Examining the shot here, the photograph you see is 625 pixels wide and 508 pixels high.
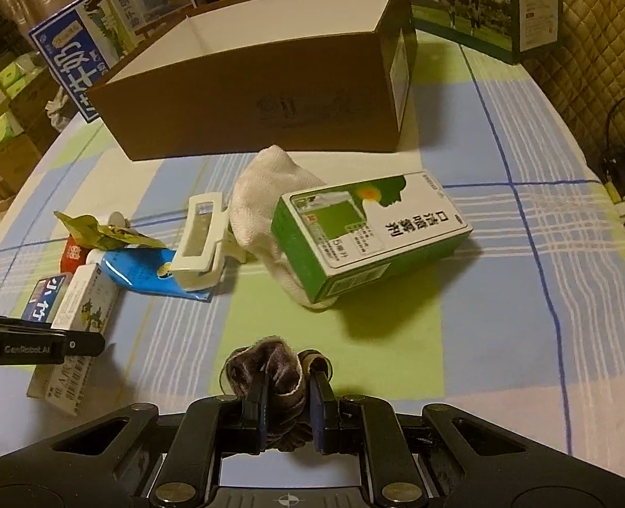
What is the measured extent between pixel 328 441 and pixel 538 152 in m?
0.329

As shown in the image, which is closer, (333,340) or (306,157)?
(333,340)

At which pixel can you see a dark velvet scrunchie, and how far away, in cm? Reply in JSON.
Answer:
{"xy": [286, 385], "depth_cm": 12.3}

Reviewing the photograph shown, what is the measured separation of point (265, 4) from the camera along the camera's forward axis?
471mm

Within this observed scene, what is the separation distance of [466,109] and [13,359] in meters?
0.445

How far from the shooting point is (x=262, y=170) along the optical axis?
0.821 ft

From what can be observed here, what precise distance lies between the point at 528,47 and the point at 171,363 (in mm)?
537

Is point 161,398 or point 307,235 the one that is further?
point 161,398

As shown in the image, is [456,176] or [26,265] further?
[26,265]

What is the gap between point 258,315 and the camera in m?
0.270

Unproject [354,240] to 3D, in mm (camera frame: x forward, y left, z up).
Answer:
(206, -23, 7)

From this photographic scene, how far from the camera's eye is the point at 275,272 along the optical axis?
0.247 metres

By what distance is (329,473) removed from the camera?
7.55 inches

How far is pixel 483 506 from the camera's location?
1.90 inches

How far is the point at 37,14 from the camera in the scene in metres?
1.284

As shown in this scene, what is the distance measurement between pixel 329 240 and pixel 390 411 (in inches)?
4.87

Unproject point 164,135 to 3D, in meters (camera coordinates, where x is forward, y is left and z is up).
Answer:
(0.404, 0.165, 0.139)

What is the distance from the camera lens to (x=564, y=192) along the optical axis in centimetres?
27.0
